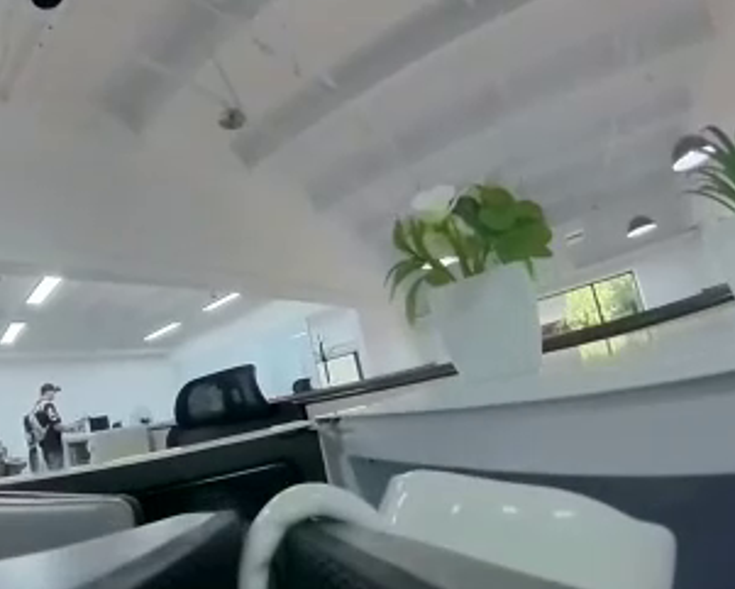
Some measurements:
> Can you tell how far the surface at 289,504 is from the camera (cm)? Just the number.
9.4
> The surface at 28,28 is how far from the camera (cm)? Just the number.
141.8
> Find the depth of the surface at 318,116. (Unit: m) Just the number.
3.460
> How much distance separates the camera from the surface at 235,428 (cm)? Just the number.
100.5
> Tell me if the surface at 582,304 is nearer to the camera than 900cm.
Yes.
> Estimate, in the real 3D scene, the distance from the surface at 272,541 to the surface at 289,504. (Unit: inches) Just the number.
0.5
